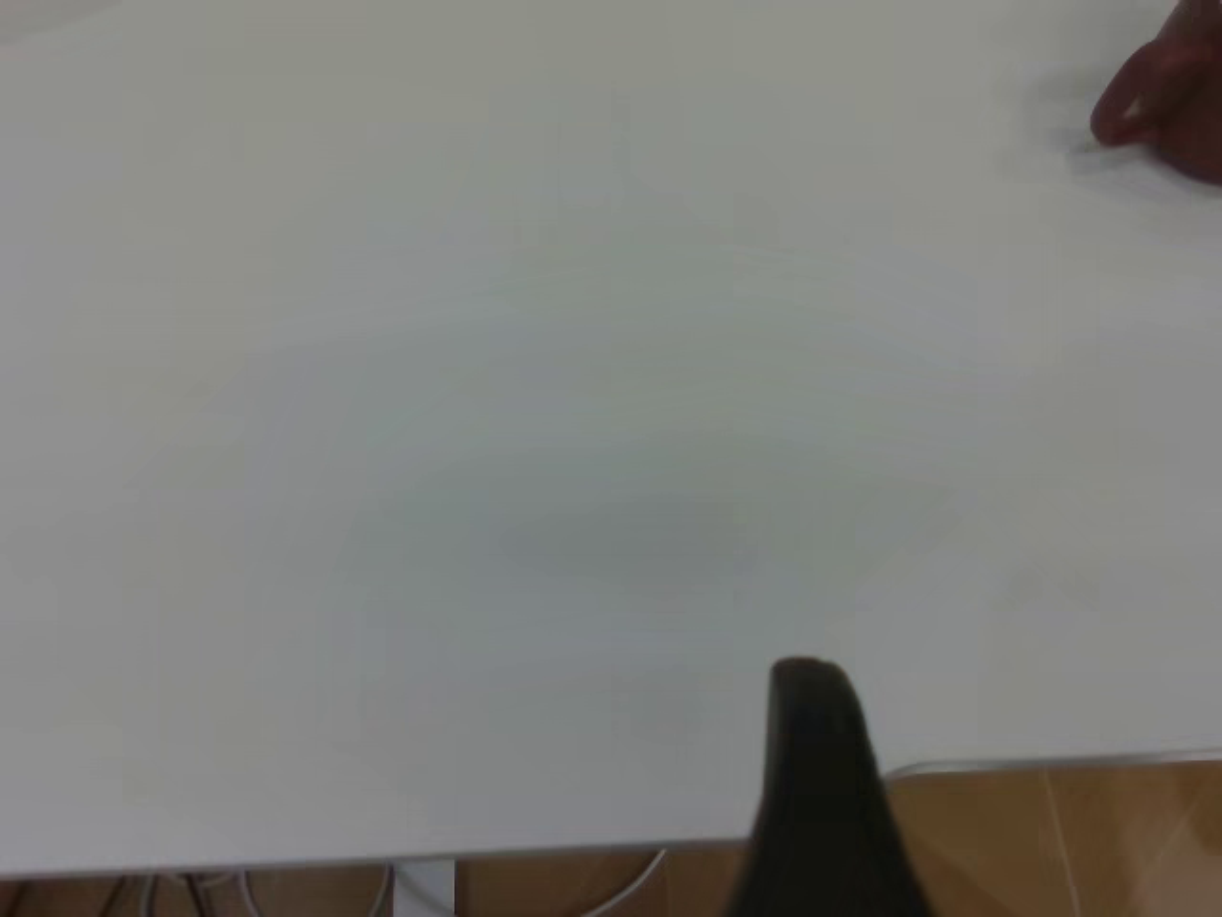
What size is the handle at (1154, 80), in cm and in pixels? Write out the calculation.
True span ~ 5.5 cm
Edge pixels: (1105, 144), (1185, 42)
Span in pixels = sqrt((1185 - 1105)**2 + (144 - 42)**2) = 130 px
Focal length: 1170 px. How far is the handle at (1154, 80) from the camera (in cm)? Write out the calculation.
Distance from the camera = focal length * true span / span in pixels = 1170 * 5.5 / 130 = 49.5 cm
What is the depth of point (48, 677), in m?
0.458
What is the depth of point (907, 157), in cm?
56.5
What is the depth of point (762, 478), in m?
0.489
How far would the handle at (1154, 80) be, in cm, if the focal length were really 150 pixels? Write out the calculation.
Distance from the camera = focal length * true span / span in pixels = 150 * 5.5 / 130 = 6.3 cm
